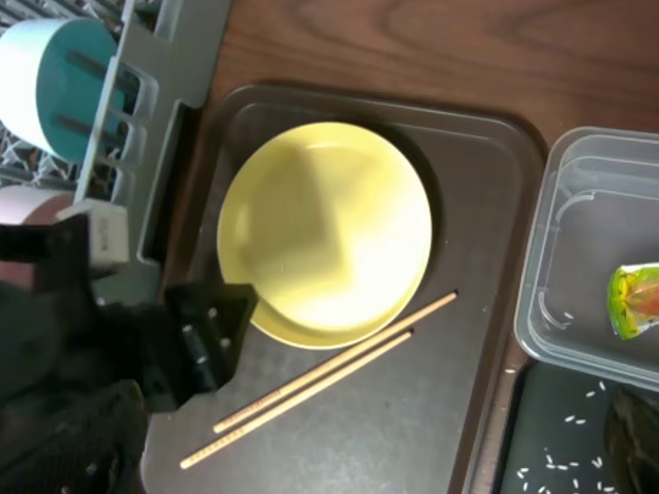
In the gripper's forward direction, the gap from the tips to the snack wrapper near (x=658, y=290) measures 20 cm.
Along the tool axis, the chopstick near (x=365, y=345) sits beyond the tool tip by 25 cm.
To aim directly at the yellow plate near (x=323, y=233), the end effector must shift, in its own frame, down.
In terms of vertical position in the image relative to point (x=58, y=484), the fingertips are further up.
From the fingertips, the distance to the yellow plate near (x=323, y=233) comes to 31 cm.
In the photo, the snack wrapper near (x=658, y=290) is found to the right of the gripper.
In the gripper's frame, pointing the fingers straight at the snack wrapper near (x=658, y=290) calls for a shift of 19 cm to the right and 8 cm down.
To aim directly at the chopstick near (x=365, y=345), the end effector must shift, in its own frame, down.
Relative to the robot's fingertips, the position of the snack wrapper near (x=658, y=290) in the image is higher.
